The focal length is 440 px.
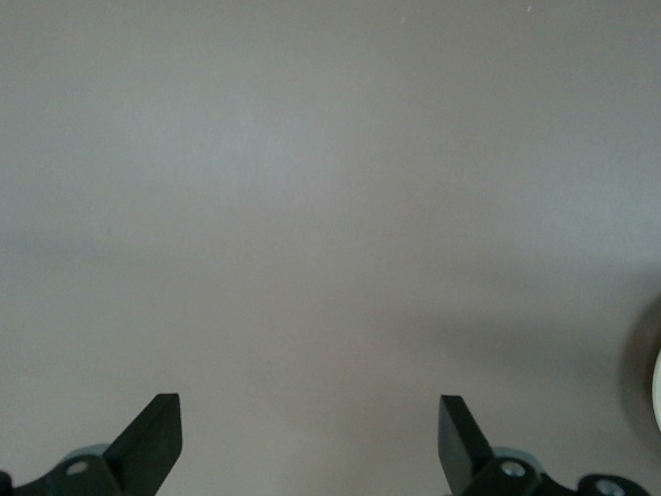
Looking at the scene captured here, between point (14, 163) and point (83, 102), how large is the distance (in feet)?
0.452

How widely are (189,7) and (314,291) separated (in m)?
0.415

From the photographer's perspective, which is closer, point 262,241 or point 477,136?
point 477,136

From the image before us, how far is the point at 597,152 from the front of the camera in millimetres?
552

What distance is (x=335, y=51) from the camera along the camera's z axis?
573 mm

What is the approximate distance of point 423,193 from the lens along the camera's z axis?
578 mm

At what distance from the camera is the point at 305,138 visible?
58.8 centimetres

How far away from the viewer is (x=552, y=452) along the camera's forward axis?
23.45 inches

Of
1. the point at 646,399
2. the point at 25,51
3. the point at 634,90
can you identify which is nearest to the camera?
the point at 634,90

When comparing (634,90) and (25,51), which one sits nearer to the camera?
(634,90)

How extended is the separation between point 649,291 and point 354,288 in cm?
38.6

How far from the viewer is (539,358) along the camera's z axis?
0.585 metres

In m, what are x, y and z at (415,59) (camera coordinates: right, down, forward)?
(0.110, -0.242, 0.563)

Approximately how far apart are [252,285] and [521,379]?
0.391m

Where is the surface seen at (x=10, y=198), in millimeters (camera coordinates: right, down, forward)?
(-463, -71, 639)

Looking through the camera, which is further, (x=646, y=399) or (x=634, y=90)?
(x=646, y=399)

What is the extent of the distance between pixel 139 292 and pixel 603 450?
2.254ft

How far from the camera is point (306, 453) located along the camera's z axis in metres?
0.631

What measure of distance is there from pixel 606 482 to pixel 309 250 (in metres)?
0.517

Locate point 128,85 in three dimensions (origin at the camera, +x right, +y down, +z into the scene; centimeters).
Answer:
(-27.7, -22.3, 60.6)

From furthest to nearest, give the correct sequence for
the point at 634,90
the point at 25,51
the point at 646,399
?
the point at 25,51
the point at 646,399
the point at 634,90

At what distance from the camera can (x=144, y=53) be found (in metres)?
0.599

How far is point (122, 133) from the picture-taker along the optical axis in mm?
613
